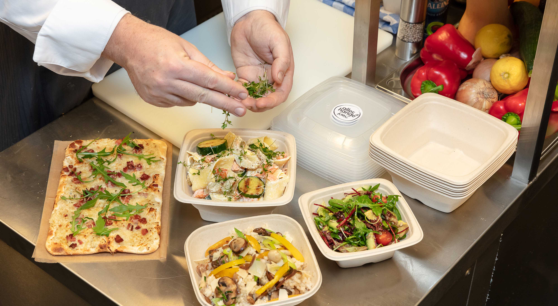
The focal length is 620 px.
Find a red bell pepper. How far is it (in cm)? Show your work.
Position in the image: (450, 48)
Edges: (424, 40), (482, 58)
Span in the image = sqrt((482 - 424)**2 + (58 - 40)**2) = 61 px
Physical span ~ 10.5 cm
Depth = focal length * physical span / span in the image = 620 * 10.5 / 61 = 106.7 cm
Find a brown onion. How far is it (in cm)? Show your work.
Position in the image: (477, 94)
Edges: (457, 90), (497, 98)
Span in the image = sqrt((497 - 457)**2 + (98 - 90)**2) = 41 px
Physical span ~ 6.7 cm
Depth = focal length * physical span / span in the image = 620 * 6.7 / 41 = 101.3 cm
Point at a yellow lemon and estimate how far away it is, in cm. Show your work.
Position in the image: (494, 41)
Edges: (475, 43), (513, 37)
Span in the image = sqrt((513 - 475)**2 + (43 - 37)**2) = 38 px
Physical span ~ 6.5 cm
Depth = focal length * physical span / span in the image = 620 * 6.5 / 38 = 106.1 cm
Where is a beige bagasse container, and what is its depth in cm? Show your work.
Position in the image: (441, 150)
Edges: (369, 152), (515, 147)
Span in the image = sqrt((515 - 369)**2 + (152 - 147)**2) = 146 px
Physical span ~ 22.2 cm
Depth = focal length * physical span / span in the image = 620 * 22.2 / 146 = 94.3 cm
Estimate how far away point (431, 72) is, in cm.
106.2
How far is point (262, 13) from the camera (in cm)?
107.0
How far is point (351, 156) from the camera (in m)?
0.958
